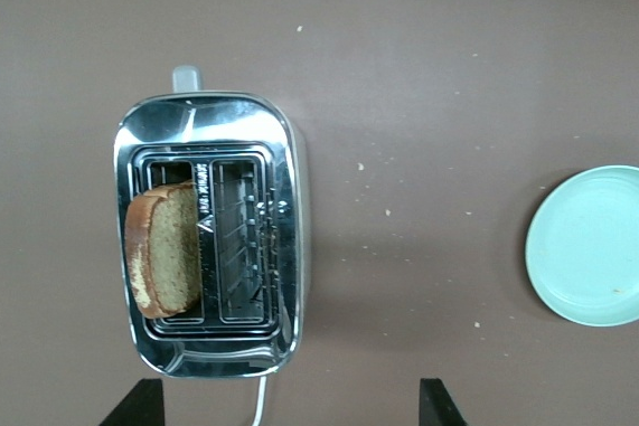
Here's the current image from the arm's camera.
Operator: Is the slice leftward or rightward of the gripper?
Robot: left
Operator: Would you need to slide right to line up with the toaster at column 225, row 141? Write 1 for yes and 0 for no.
Robot: 0
Operator: What's the approach distance from the fingertips to the toaster?
Robot: approx. 195 millimetres
